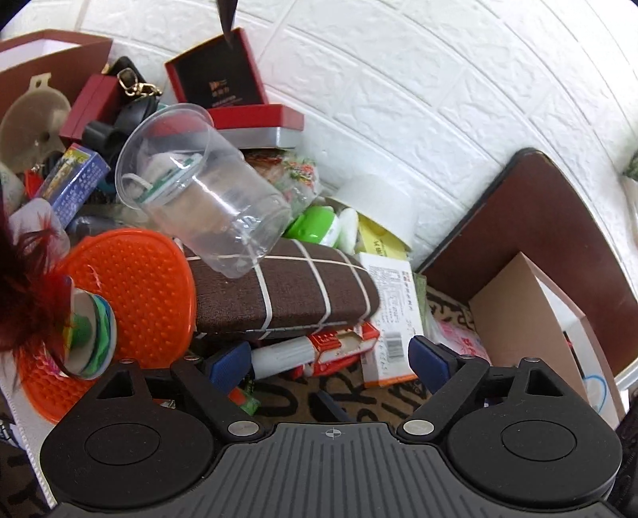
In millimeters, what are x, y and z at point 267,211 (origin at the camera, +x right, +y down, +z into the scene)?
(-27, -26, 125)

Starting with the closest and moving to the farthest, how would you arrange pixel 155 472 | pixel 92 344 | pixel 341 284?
pixel 155 472 → pixel 92 344 → pixel 341 284

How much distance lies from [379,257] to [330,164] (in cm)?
14.5

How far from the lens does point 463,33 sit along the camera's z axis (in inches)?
8.83

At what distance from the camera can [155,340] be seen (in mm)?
106

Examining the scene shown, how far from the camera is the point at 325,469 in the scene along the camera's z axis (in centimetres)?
4.7

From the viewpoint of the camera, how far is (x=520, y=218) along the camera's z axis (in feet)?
1.122

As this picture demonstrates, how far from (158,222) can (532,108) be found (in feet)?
1.314

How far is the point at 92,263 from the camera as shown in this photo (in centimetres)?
11.1

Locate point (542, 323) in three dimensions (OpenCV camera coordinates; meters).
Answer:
(0.248, 0.061, 0.281)

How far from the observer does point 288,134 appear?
243 millimetres

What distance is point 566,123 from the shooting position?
26.3 centimetres

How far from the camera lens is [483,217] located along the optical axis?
1.153 feet

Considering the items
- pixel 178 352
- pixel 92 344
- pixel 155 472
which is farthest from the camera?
pixel 178 352

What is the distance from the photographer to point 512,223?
13.74 inches

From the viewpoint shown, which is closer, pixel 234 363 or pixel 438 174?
pixel 234 363

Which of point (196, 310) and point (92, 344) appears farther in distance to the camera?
point (196, 310)

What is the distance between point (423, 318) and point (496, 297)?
0.177 meters

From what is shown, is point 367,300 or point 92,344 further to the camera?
point 367,300

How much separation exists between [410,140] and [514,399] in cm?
31.6

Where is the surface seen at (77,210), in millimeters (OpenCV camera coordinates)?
(-155, -37, 130)

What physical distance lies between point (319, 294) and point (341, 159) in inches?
8.77

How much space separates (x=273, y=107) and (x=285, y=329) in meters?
0.164
